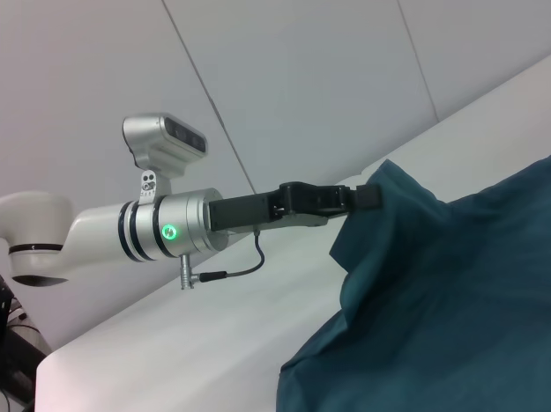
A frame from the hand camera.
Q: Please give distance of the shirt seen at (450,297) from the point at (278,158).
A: Somewhere around 50.5 centimeters.
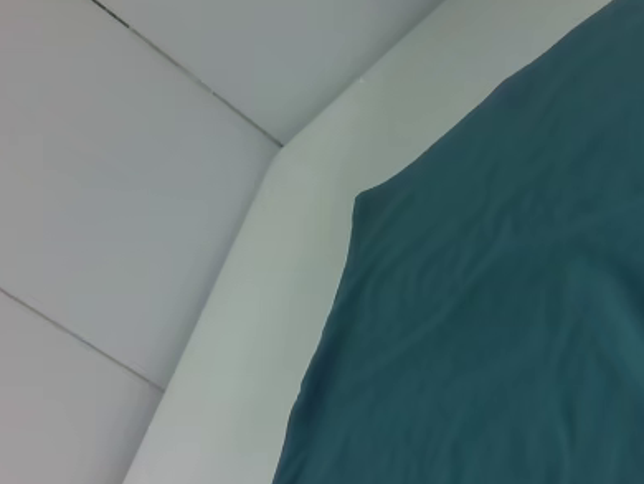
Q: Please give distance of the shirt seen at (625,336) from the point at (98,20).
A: Somewhere around 92.5 centimeters.
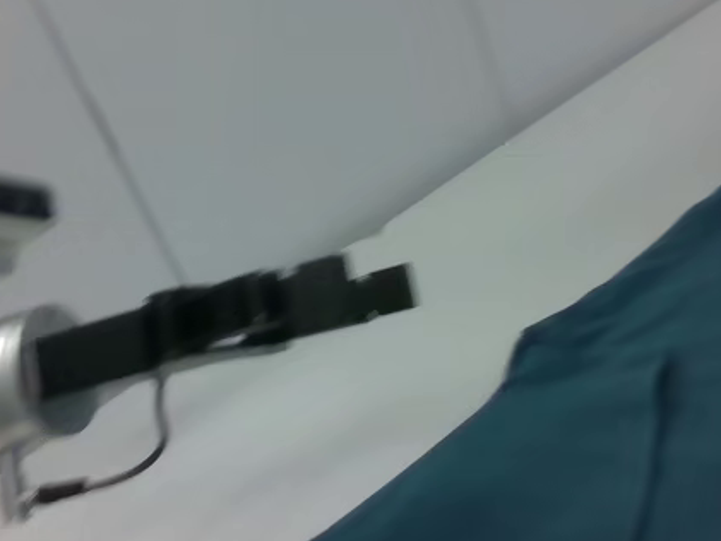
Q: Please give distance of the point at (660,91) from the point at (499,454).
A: Somewhere around 55.0 centimeters.
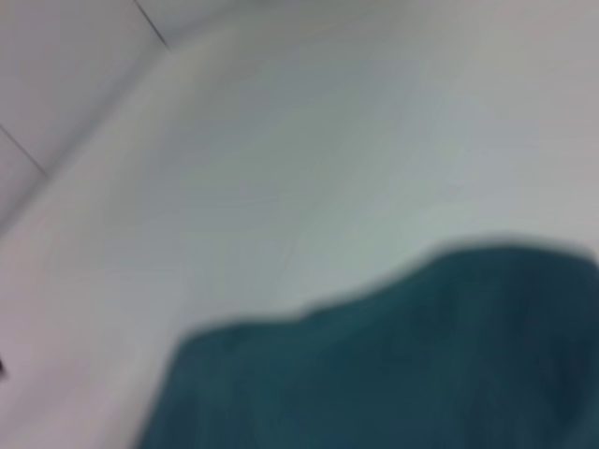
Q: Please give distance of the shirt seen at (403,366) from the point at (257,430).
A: Somewhere around 8.9 centimeters.
